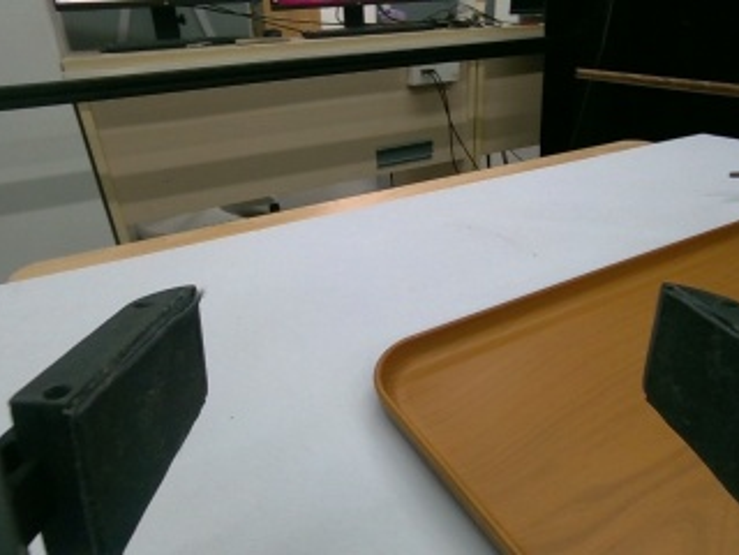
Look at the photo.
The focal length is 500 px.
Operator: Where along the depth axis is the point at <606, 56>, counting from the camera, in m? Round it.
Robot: Approx. 1.35 m.
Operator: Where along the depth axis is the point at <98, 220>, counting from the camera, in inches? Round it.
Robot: Approx. 50 in.
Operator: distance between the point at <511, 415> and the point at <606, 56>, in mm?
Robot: Approx. 1438 mm.
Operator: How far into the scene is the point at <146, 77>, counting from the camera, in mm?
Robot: Approx. 971 mm.
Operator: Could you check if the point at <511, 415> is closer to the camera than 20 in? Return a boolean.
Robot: True
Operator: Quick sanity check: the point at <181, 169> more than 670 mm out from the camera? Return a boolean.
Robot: True
